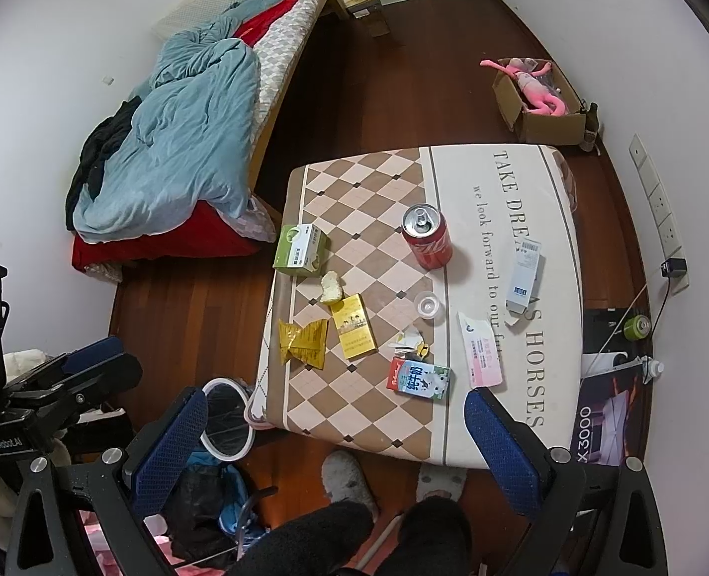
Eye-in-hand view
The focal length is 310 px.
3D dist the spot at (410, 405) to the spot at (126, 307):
77.9 inches
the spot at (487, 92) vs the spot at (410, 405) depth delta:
23.9 inches
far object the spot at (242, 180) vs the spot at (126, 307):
The spot at (126, 307)
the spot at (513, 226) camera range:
17.9 inches
